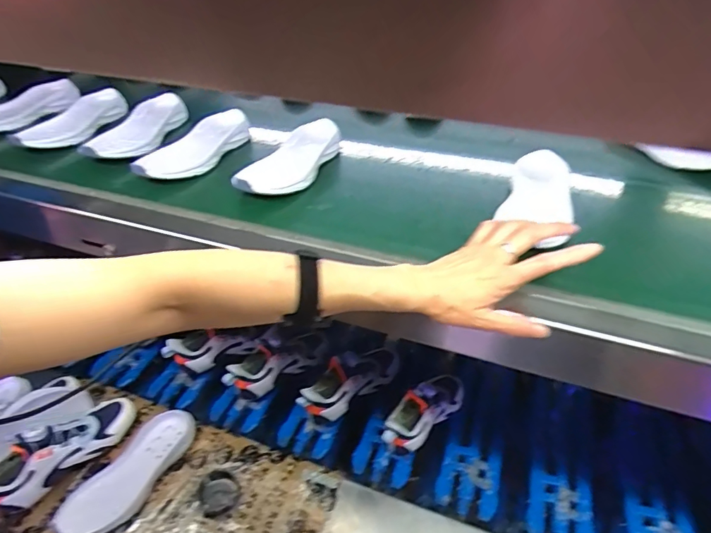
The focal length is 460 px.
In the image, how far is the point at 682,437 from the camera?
81.4cm

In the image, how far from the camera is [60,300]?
1.049 ft

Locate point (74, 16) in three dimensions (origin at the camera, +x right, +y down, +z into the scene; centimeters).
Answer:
(-20.3, -18.0, 33.3)

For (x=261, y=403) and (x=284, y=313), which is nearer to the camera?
(x=284, y=313)

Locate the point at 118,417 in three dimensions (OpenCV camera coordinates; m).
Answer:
(-0.392, 0.249, 0.763)

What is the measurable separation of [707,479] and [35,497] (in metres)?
1.077

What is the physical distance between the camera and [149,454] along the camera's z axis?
2.412 ft

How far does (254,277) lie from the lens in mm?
391

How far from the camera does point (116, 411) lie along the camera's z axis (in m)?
0.771

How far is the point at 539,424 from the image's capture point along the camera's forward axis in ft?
2.892

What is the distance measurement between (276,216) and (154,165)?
0.253 metres

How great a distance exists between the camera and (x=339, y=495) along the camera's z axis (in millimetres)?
699

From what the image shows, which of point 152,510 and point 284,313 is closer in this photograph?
point 284,313

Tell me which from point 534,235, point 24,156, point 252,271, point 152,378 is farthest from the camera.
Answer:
point 152,378

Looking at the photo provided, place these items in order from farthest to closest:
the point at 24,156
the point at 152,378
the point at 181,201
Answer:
the point at 152,378 → the point at 24,156 → the point at 181,201

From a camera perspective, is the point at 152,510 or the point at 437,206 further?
the point at 152,510

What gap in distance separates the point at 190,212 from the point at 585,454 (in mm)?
808

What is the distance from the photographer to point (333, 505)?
2.256 ft

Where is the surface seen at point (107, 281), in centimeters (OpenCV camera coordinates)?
(-18.6, 1.1, 34.6)

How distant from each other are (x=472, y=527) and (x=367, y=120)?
2.187 ft

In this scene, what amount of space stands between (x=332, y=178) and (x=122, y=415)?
52.7 cm

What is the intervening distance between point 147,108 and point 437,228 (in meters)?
0.601

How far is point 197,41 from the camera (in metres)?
0.349
